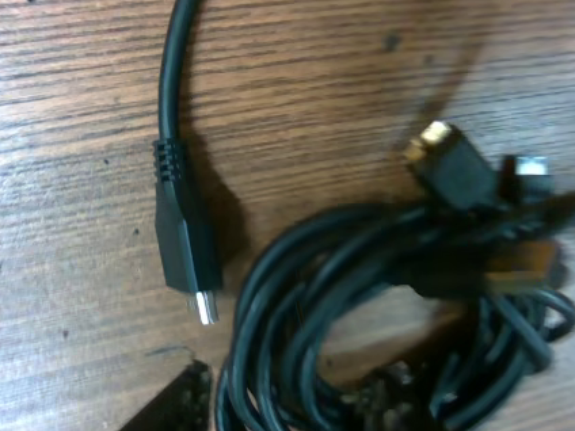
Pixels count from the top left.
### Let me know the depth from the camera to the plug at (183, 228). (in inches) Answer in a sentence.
It's 4.8 inches away.

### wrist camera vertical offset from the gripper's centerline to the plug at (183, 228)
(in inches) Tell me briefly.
About 0.8 inches up.

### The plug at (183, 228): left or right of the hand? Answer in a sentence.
The answer is left.

